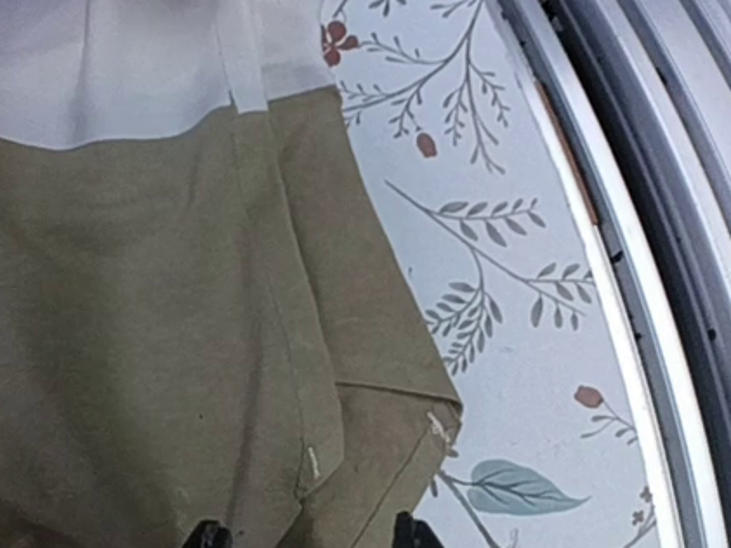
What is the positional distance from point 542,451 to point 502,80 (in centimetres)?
11.5

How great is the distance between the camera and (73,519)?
5.25 inches

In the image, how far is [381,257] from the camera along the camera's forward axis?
0.164 m

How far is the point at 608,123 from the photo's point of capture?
0.664 feet

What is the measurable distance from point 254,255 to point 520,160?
0.278ft

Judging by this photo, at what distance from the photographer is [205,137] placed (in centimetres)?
17.3

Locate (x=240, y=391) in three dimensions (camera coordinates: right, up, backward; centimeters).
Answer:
(-3.3, -3.1, -15.3)

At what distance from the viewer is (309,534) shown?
14.4cm

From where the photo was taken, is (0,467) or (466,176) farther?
(466,176)

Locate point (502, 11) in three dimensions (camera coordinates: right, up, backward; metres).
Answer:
(0.055, 0.101, -0.211)

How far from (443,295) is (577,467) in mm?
61

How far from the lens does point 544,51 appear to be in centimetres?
20.6

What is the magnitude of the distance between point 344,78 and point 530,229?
0.075 m

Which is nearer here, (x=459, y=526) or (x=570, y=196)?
(x=459, y=526)

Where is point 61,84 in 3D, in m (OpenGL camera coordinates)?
(-0.103, 0.065, -0.176)

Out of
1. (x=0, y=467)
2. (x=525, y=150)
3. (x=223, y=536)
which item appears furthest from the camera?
(x=525, y=150)

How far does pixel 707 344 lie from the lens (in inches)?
7.02

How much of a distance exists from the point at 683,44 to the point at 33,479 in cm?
25.4

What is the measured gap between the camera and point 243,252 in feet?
0.535

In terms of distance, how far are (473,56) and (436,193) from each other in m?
0.052

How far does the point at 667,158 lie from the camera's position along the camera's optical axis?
7.04 inches

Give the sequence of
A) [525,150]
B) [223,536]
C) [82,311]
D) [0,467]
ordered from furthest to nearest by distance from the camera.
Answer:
1. [525,150]
2. [82,311]
3. [0,467]
4. [223,536]

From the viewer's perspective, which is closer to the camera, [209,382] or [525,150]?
[209,382]
